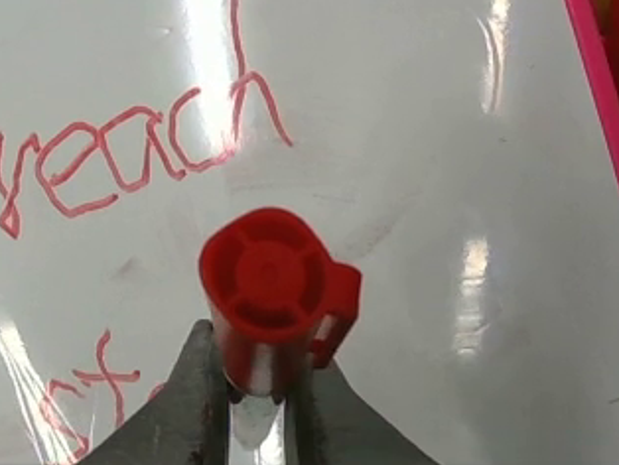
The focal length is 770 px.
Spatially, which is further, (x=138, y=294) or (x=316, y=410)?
(x=138, y=294)

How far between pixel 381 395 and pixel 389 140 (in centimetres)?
7.1

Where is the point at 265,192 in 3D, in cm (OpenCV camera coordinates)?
(-1.3, -1.1, 21.5)

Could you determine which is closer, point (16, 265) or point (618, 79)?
point (16, 265)

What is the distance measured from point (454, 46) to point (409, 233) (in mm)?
51

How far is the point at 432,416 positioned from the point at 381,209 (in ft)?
0.197

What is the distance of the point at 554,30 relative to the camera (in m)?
0.204

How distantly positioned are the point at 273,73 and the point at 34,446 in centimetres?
13.2

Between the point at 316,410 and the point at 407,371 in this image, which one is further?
the point at 407,371

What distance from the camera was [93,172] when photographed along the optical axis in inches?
8.60

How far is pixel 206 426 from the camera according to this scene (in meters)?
0.093

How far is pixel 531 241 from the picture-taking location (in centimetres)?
21.0

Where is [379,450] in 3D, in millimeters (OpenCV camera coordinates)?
(8, 24, 86)

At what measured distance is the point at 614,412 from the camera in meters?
0.213

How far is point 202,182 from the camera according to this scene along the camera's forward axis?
217mm

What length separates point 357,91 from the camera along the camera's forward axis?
0.687ft

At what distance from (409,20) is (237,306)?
14.3cm

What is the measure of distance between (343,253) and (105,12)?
3.70 inches

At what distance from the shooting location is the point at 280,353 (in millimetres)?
89

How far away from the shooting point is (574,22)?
0.203m

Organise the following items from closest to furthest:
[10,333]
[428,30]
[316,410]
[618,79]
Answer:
[316,410] → [428,30] → [10,333] → [618,79]

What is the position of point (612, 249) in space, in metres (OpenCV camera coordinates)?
(0.081, 0.005, 0.210)

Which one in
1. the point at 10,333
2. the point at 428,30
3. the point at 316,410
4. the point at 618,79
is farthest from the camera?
the point at 618,79
